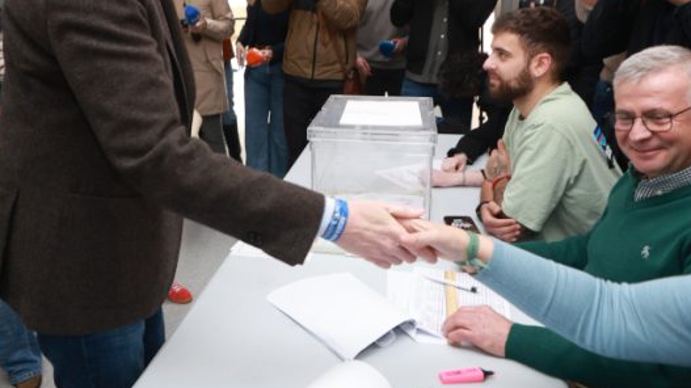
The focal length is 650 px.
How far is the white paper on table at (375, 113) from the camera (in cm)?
196.7
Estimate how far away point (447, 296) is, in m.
1.273
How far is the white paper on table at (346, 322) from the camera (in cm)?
119.6
